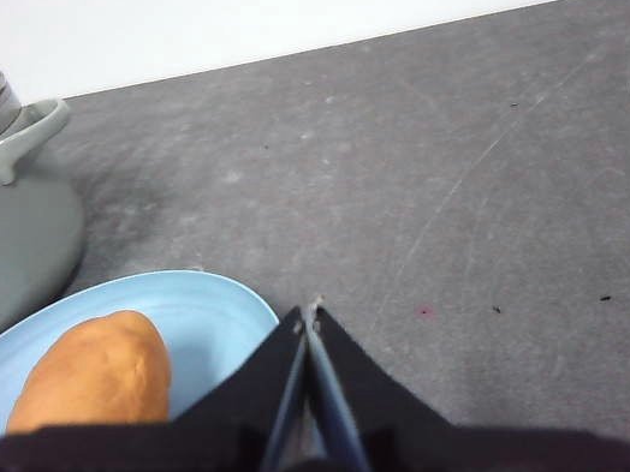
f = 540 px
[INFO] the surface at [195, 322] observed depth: 32.5 cm
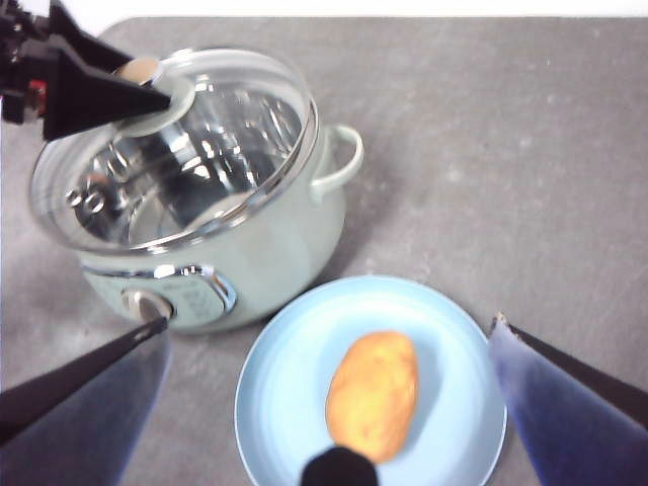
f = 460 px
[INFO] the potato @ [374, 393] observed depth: 30.4 cm
